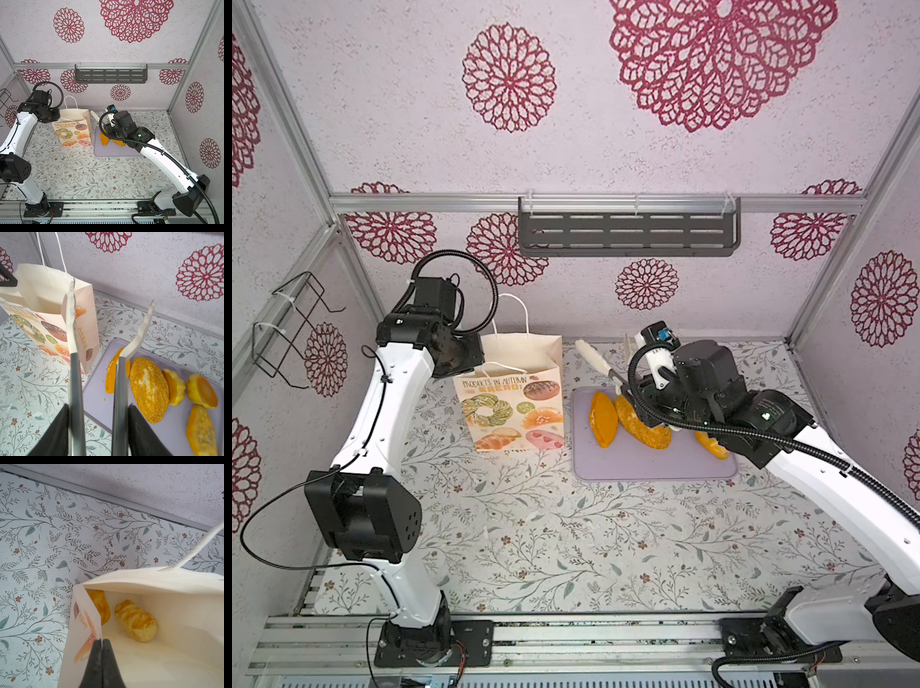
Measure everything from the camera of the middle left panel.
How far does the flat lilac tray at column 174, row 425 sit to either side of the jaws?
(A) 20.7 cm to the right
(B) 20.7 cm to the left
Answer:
A
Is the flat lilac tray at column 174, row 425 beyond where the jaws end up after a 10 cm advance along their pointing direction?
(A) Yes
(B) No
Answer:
A
